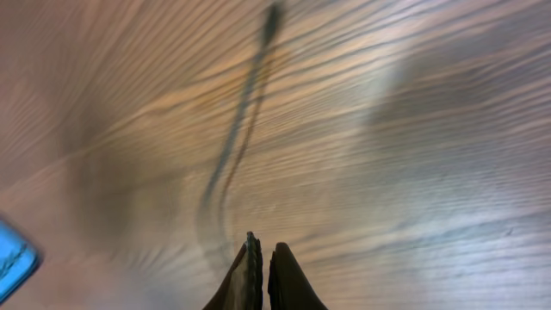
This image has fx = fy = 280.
Question: Looking at this photo, what's the depth of the spot at pixel [26, 288]?
Answer: About 68.8 centimetres.

Question: Can you tell how much farther the camera is from the spot at pixel [141, 236] than from the spot at pixel [275, 195]?
Answer: About 12.8 centimetres.

Question: Is it the case that the spot at pixel [25, 41] lies farther from the camera than the spot at pixel [362, 81]? (yes/no)
Answer: Yes.

Question: Which is farther from the spot the photo was taken from, the spot at pixel [377, 110] or the spot at pixel [31, 21]?
Answer: The spot at pixel [31, 21].

Question: Next, the distance between the spot at pixel [25, 41] and the spot at pixel [31, 21].
Answer: About 3.6 centimetres.

